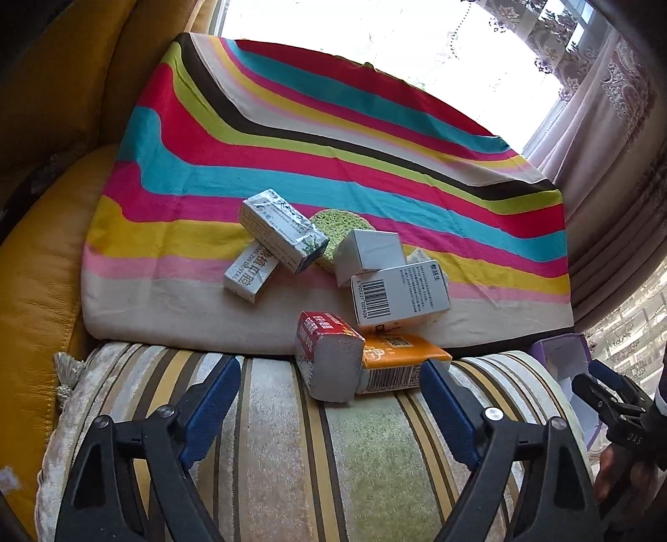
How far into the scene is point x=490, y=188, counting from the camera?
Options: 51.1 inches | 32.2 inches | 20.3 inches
20.3 inches
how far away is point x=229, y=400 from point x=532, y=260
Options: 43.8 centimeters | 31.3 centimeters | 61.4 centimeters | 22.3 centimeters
61.4 centimeters
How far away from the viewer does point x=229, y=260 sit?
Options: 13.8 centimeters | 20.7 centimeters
20.7 centimeters
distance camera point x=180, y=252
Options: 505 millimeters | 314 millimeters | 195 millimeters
195 millimeters
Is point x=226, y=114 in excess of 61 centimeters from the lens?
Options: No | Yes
No
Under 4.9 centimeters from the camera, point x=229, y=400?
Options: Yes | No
No
